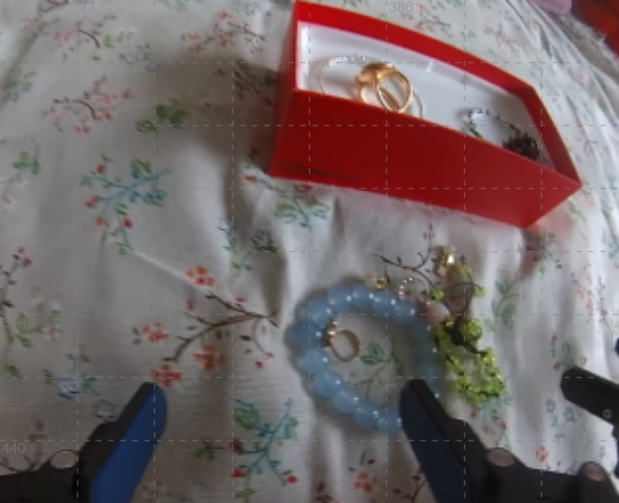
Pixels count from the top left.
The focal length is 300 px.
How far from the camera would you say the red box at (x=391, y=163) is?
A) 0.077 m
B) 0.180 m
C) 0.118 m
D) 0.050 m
B) 0.180 m
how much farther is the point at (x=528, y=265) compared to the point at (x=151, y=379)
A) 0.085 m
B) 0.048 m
A) 0.085 m
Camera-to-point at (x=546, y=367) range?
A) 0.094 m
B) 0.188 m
B) 0.188 m
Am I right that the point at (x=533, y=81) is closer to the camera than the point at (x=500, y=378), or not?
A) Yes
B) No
B) No
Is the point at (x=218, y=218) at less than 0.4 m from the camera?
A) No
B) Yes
B) Yes
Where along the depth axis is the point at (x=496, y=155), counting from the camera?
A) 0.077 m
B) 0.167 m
B) 0.167 m
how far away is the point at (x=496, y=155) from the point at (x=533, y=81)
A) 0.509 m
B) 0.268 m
B) 0.268 m
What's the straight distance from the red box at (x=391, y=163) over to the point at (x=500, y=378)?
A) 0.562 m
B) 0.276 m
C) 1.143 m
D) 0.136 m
D) 0.136 m
